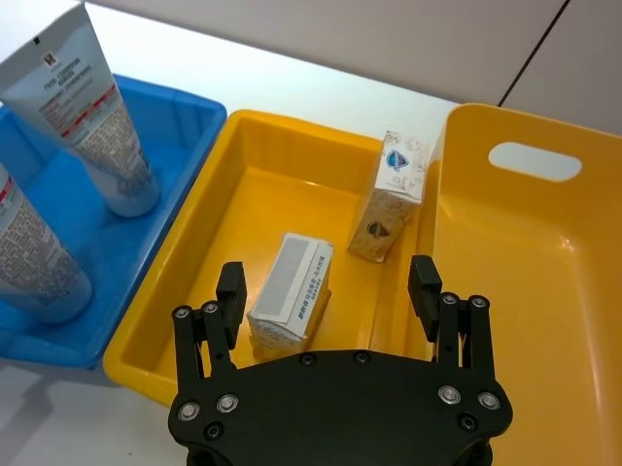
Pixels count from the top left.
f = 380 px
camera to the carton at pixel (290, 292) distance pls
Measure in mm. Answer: 211 mm
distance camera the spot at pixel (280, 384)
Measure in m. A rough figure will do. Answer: 0.12 m
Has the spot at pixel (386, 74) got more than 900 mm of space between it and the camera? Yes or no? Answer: No
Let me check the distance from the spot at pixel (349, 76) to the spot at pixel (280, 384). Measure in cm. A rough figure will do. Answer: 44 cm
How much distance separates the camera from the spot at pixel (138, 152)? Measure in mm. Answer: 299 mm
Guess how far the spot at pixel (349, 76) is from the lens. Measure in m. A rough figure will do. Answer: 0.48 m
